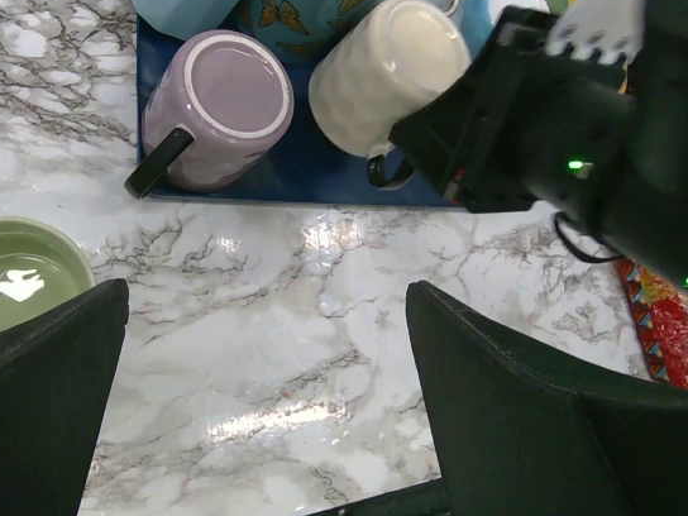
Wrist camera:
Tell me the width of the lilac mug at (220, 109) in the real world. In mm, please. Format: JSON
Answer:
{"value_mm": 80}
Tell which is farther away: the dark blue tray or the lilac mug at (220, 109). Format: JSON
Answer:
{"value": "dark blue tray"}
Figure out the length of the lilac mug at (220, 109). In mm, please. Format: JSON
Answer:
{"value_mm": 113}
